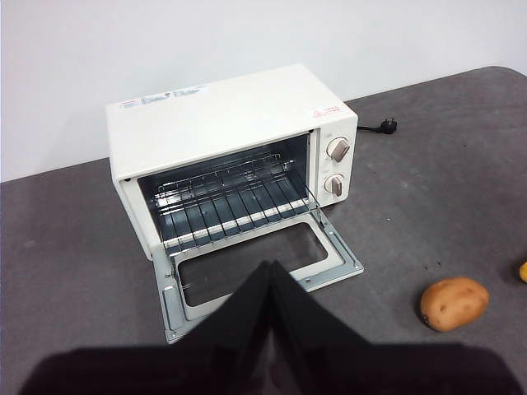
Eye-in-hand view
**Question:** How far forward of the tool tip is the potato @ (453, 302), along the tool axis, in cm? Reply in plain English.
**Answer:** The remaining forward travel before the fingers are even with the potato @ (453, 302) is 29.8 cm.

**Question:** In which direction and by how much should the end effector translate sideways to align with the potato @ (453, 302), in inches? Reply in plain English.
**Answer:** The sideways correction needed to align the end effector with the potato @ (453, 302) is 9.4 in to the right.

